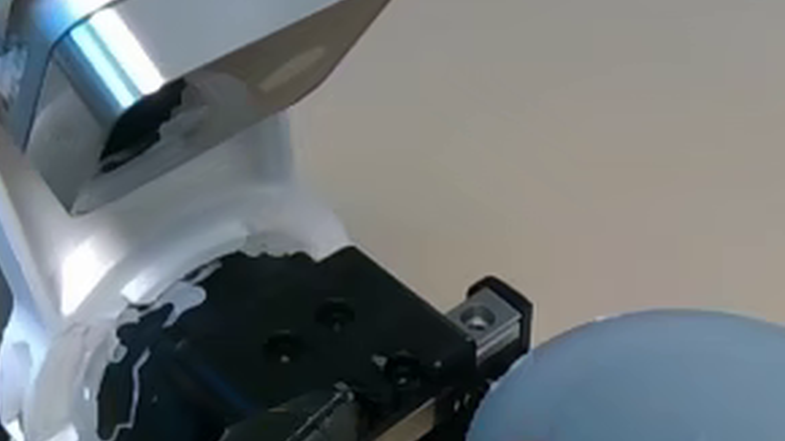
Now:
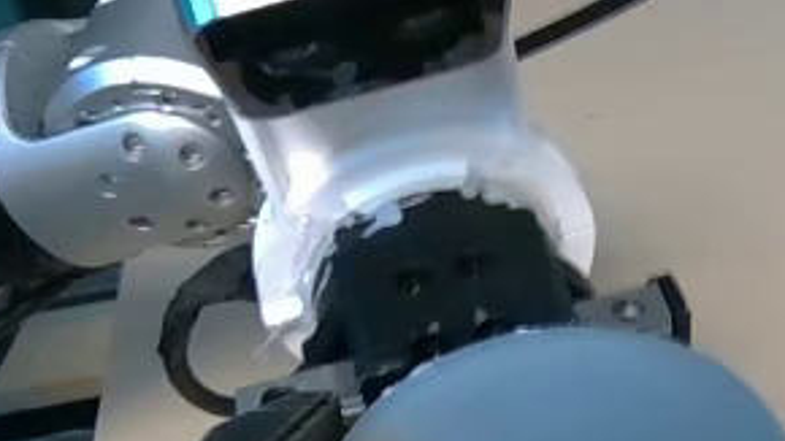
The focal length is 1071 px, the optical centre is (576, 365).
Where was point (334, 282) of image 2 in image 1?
[125, 395]
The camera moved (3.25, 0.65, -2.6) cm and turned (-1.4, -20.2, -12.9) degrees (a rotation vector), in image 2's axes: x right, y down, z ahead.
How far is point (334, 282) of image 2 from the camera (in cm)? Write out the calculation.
Match in image 1: (125, 395)
Lens distortion: small
With the camera's turn undone = (125, 395) rotated by (1.4, 20.2, 12.9) degrees = (531, 314)
Shift in x = 531 - 334 = 197 px
Pixels from centre = 531 - 576 = -45 px
Depth = (focal length * move right - pixels from centre * move ahead) / shift = (1071 * 3.25 - (-45) * (-2.6)) / 197 = (3480.75 - 117) / 197 = 3363.75 / 197 = 17.1 cm
